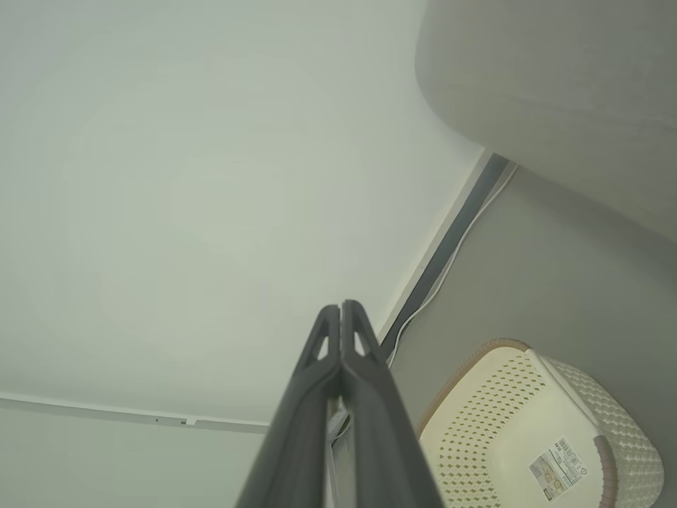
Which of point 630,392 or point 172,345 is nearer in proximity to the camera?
point 630,392

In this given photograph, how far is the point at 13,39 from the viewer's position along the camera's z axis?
1.686 ft

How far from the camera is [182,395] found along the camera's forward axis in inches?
34.96

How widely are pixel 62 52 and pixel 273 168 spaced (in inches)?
14.18

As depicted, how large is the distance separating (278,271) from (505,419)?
524 millimetres

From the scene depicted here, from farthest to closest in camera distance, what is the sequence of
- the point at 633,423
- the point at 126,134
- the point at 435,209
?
the point at 435,209 → the point at 126,134 → the point at 633,423

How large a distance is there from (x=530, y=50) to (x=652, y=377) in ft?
1.359

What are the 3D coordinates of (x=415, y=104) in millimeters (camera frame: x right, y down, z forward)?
(145, -281, 677)

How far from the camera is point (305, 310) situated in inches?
33.34

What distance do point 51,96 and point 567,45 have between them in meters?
0.699

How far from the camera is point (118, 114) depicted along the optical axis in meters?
0.589

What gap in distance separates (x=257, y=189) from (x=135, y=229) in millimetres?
251

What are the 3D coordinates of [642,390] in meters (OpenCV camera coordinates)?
(0.375, 0.168, 0.405)

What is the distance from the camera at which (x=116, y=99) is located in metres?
0.580

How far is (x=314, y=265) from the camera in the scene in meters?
0.793

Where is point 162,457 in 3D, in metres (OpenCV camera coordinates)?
(-0.464, 0.535, 0.863)

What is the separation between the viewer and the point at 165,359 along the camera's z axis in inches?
32.64

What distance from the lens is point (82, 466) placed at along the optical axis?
774mm

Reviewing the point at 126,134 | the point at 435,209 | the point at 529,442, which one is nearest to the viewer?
the point at 529,442

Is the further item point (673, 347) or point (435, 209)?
point (435, 209)

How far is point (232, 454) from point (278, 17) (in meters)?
1.036

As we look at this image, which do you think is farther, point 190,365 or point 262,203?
point 190,365

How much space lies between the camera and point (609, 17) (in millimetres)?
184
